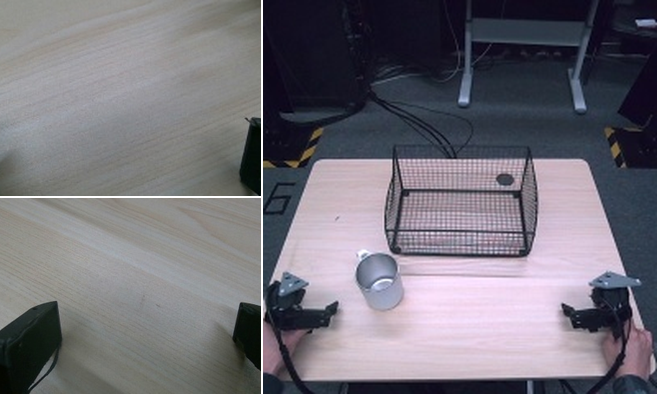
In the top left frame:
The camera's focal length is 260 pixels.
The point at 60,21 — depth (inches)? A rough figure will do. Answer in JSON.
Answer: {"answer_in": 5}
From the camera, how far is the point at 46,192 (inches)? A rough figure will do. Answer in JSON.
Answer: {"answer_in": 3}
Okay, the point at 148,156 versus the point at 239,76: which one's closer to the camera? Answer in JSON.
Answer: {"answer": "point at 148,156"}
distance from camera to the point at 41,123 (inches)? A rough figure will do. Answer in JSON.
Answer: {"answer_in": 4}
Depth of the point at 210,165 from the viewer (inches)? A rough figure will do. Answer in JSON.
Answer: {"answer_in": 4}
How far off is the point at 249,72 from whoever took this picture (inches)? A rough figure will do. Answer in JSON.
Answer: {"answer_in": 5}
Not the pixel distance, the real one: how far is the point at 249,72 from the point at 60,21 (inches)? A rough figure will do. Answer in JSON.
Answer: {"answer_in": 4}
